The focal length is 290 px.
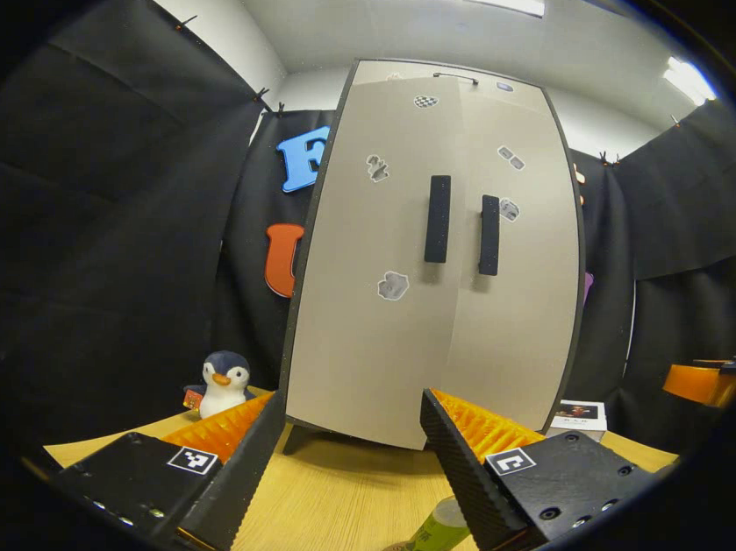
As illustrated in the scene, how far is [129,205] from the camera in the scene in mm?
569

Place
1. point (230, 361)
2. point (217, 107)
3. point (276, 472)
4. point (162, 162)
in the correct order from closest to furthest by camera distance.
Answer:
point (276, 472) < point (230, 361) < point (162, 162) < point (217, 107)

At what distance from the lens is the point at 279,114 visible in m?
1.18

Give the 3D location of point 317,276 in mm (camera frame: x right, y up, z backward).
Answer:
(-90, -2, -488)

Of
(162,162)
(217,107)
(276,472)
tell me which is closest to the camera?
(276,472)

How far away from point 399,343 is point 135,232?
80.1cm

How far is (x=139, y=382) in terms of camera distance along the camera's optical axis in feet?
1.97

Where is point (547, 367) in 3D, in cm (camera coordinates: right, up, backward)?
(34.3, -19.8, -42.7)

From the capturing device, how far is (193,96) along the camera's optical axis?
68.3 cm

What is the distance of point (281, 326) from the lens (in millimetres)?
1028

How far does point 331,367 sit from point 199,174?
898mm

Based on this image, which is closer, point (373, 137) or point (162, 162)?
point (373, 137)

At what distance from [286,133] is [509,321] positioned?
129.1cm

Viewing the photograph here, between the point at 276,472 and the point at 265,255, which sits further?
the point at 265,255

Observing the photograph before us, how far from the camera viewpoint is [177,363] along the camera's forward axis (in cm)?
77.0

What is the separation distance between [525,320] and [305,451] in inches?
20.32

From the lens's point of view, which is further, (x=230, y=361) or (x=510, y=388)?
(x=230, y=361)

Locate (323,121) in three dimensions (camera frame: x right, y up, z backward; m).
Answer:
(-0.208, 0.844, -1.150)

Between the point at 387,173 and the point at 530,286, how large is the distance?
0.35 metres

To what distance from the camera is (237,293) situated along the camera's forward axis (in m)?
1.02

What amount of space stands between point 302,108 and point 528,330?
1.57 meters

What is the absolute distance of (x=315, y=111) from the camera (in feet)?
3.82

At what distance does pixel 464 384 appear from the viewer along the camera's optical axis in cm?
43.5
